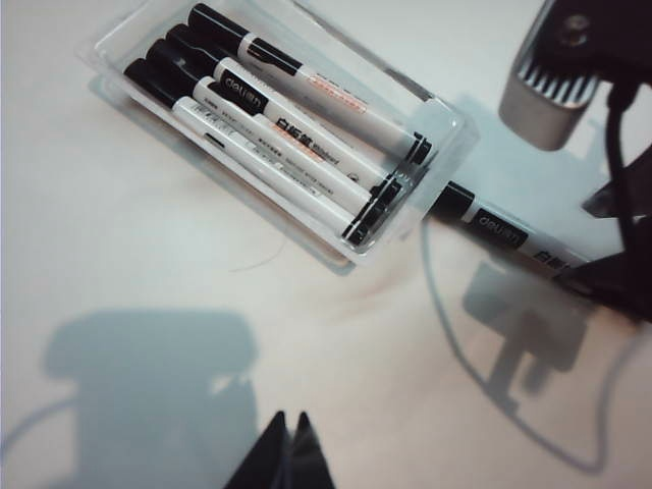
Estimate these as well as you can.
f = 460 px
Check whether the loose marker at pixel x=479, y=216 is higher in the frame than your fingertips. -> yes
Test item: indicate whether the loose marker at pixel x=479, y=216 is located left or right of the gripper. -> right
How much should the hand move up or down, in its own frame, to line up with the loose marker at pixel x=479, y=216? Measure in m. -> down: 0.023
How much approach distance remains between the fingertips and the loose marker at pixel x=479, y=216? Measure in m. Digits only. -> 0.152
